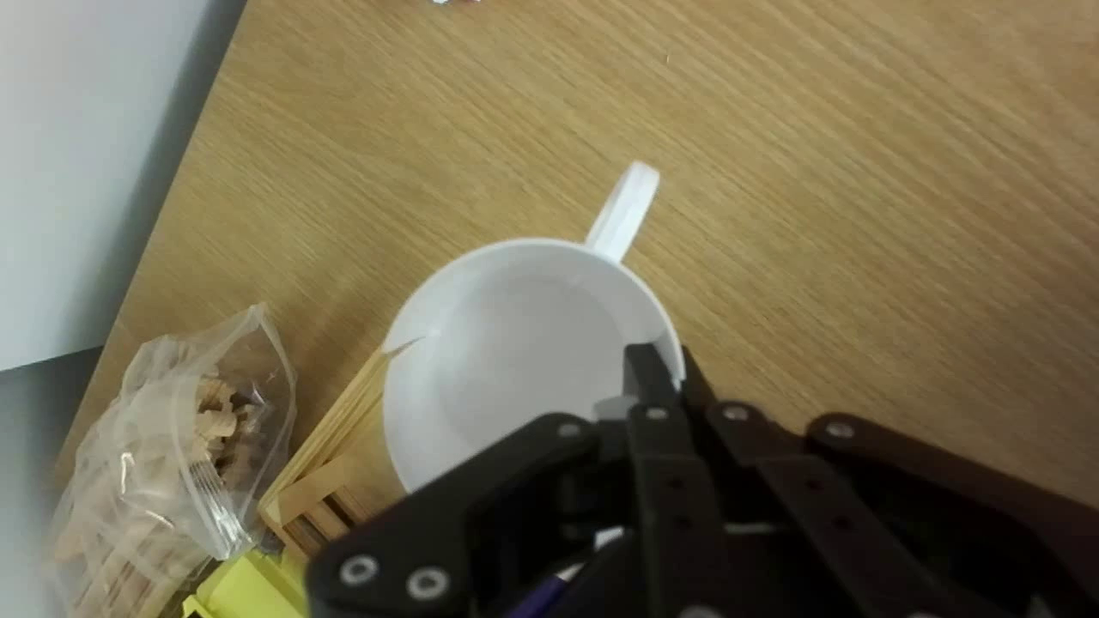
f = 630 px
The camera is 299 mm above the table.
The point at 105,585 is 59 mm above the table.
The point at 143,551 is 60 mm above the table.
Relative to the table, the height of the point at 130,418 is 72 mm.
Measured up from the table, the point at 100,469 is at 68 mm.
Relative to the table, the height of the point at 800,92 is 0 mm.
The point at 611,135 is 0 mm above the table.
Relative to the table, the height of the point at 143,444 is 77 mm.
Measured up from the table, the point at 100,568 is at 60 mm.
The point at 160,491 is 78 mm above the table.
